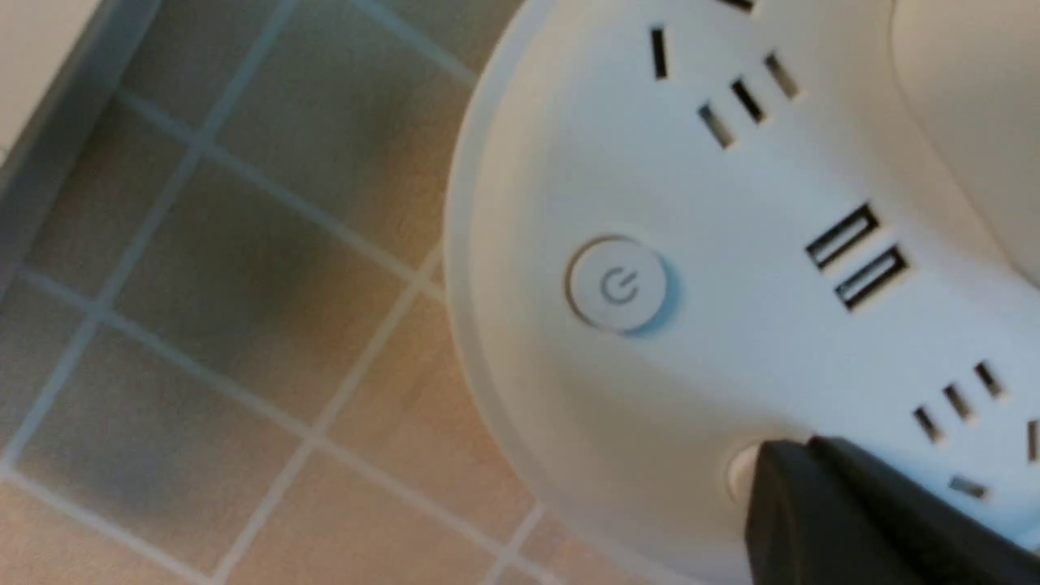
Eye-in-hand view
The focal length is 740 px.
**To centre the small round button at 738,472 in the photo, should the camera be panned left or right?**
Right

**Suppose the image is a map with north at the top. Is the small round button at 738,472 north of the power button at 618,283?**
No

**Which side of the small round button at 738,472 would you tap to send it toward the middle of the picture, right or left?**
Right

